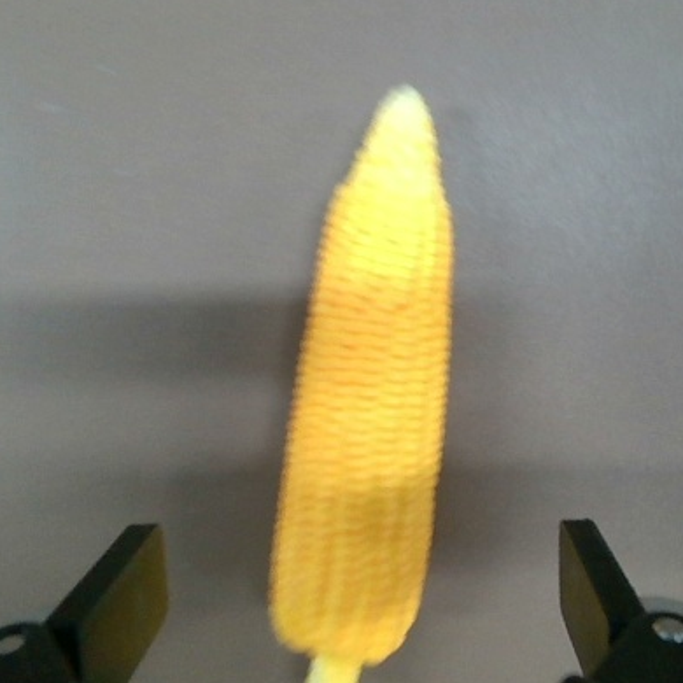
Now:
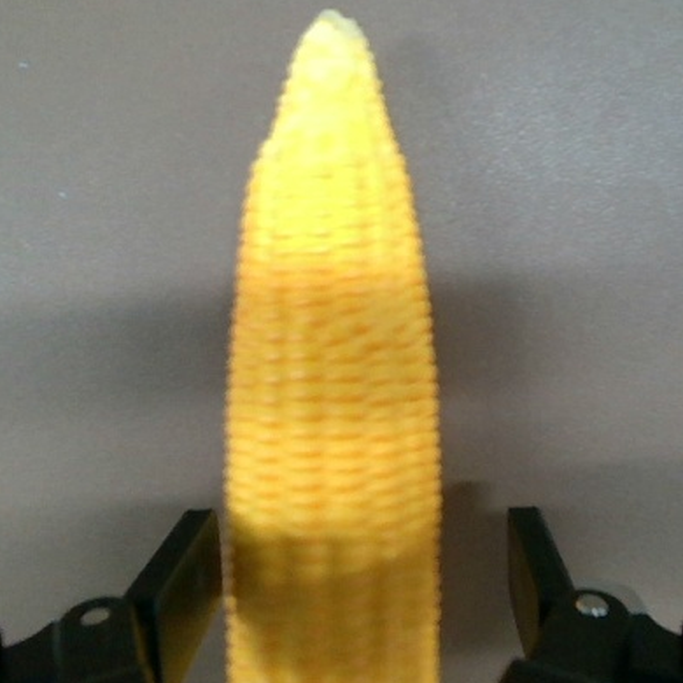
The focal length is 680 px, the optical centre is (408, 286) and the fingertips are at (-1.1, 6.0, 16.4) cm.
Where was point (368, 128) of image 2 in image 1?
[426, 185]
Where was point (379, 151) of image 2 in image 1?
[433, 204]
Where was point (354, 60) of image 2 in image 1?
[420, 127]
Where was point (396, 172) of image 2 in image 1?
[444, 221]
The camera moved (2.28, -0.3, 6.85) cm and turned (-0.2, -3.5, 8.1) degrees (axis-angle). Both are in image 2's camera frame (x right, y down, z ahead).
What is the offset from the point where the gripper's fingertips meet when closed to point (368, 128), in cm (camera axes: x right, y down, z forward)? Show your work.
In image 1: (426, 185)
Lens distortion: small
Corrected for the turn = (426, 185) rotated by (0.2, 3.5, -8.1) degrees = (453, 178)
Shift in x = 453 - 368 = 85 px
Pixels from centre = 453 - 408 = 45 px
Depth = (focal length × move right - pixels from centre × move ahead) / shift = (680 × 2.28 - 45 × 6.85) / 85 = (1550.4 - 308.25) / 85 = 1242.15 / 85 = 14.6 cm
Right of the camera = (x - centre x) × depth / focal length = (368 - 408) × 14.6 / 680 = -0.9 cm
Down from the camera = (y - centre y) × depth / focal length = (128 - 286) × 14.6 / 680 = -3.4 cm
From the fingertips = (right, down, depth) - fingertips = (-0.9, -3.4, 14.6) - (-1.1, 6.0, 16.4) = (0.2, -9.4, -1.8) cm
Would closing now pinch that exact spot? no
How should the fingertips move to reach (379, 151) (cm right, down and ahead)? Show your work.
In image 1: (433, 204)
Lens distortion: small
Corrected for the turn = (433, 204) rotated by (0.2, 3.5, -8.1) degrees = (463, 196)
Shift in x = 463 - 379 = 84 px
Pixels from centre = 463 - 408 = 55 px
Depth = (focal length × move right - pixels from centre × move ahead) / shift = (680 × 2.28 - 55 × 6.85) / 84 = (1550.4 - 376.75) / 84 = 1173.65 / 84 = 14.0 cm
Right of the camera = (x - centre x) × depth / focal length = (379 - 408) × 14.0 / 680 = -0.6 cm
Down from the camera = (y - centre y) × depth / focal length = (151 - 286) × 14.0 / 680 = -2.8 cm
From the fingertips = (right, down, depth) - fingertips = (-0.6, -2.8, 14.0) - (-1.1, 6.0, 16.4) = (0.5, -8.8, -2.4) cm
Would closing now pinch that exact spot? no
